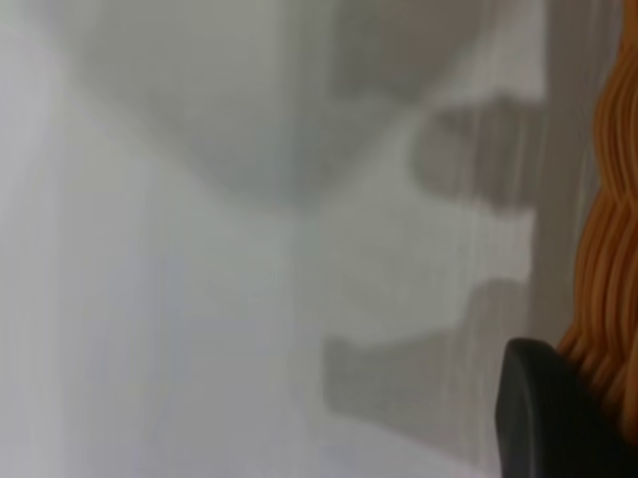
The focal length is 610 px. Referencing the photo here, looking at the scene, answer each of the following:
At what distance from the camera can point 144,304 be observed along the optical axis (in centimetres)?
22.6

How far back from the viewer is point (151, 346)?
0.748ft

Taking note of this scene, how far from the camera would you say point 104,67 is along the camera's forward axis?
217 mm

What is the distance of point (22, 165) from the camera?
0.762 feet

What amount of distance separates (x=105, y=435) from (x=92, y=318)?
0.047 metres

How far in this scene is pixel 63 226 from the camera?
23.1cm

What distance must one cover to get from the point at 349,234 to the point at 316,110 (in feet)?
0.137

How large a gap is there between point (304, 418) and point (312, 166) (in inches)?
3.47

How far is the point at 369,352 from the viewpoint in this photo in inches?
8.05

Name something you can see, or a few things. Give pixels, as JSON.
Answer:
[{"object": "wicker wall", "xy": [613, 229]}]

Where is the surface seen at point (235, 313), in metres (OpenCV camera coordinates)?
(-0.032, 0.024, 0.217)

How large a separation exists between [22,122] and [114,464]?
13.5 centimetres

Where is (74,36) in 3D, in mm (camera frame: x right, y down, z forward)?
(-89, -75, 218)

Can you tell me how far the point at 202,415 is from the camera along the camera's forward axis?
0.742 feet

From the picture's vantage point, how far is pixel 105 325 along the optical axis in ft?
0.762
